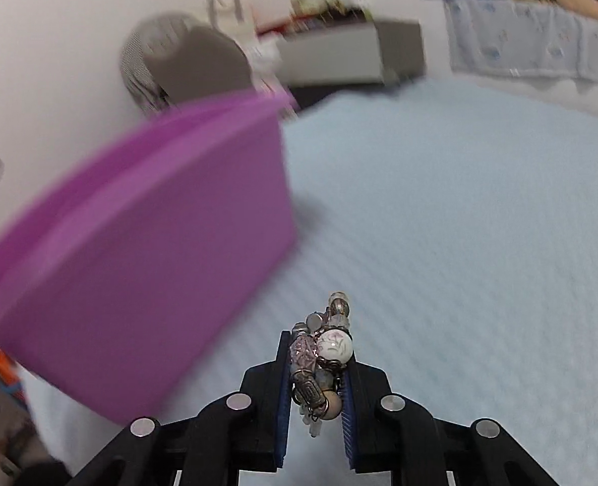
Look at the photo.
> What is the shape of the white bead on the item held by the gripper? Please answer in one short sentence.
The white bead is round.
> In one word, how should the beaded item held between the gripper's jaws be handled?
Gently
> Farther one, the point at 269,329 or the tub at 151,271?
the point at 269,329
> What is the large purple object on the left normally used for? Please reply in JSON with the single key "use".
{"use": "holding or storing items"}
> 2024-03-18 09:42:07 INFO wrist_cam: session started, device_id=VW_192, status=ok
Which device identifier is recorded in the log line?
The identifier is VW_192.
